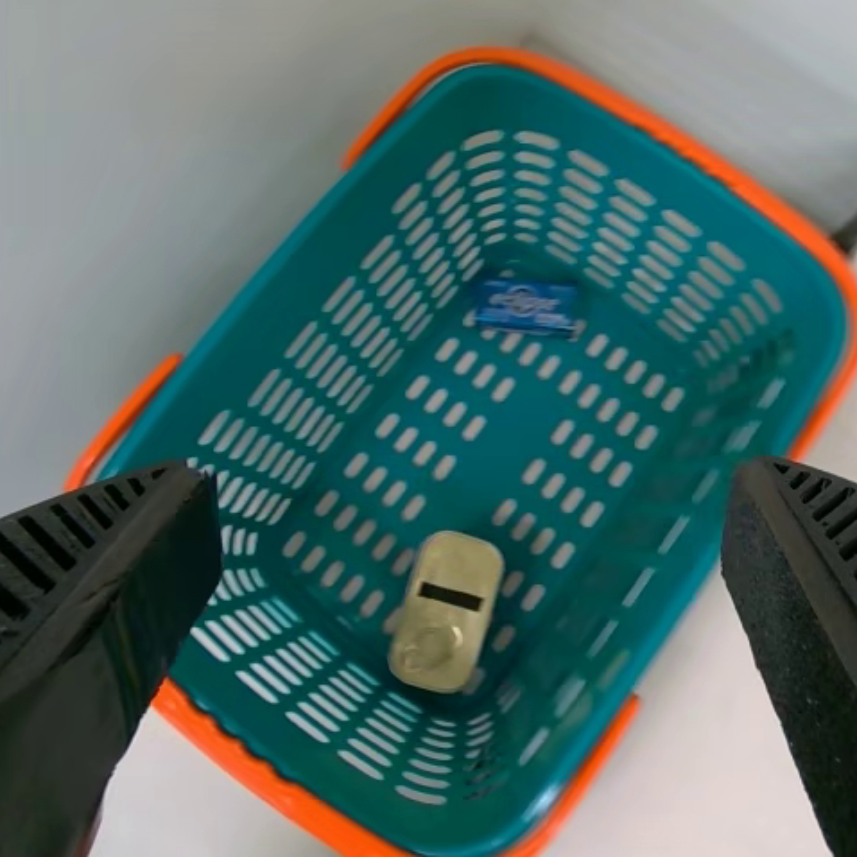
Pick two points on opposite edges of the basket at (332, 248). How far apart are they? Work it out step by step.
Real size: about 39.1 cm
Opposite edges: (230, 772), (679, 130)
Apparent size = sqrt((679 - 230)^2 + (772 - 130)^2) = 783 px
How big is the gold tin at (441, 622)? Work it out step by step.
Real size: about 10.0 cm
Opposite edges: (422, 688), (468, 535)
Apparent size = sqrt((468 - 422)^2 + (688 - 535)^2) = 160 px
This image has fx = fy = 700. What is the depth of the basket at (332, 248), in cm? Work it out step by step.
Distance from the camera = focal length * real size / apparent size = 700 * 39.1 / 783 = 35.0 cm
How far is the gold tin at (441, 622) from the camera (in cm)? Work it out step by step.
Distance from the camera = focal length * real size / apparent size = 700 * 10.0 / 160 = 43.8 cm
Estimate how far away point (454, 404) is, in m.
0.535
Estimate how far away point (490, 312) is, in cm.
52.9
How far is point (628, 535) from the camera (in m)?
0.452
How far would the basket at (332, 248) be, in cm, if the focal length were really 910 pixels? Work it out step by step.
Distance from the camera = focal length * real size / apparent size = 910 * 39.1 / 783 = 45.4 cm
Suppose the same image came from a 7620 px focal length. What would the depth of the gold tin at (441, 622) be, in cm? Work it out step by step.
Distance from the camera = focal length * real size / apparent size = 7620 * 10.0 / 160 = 476.2 cm
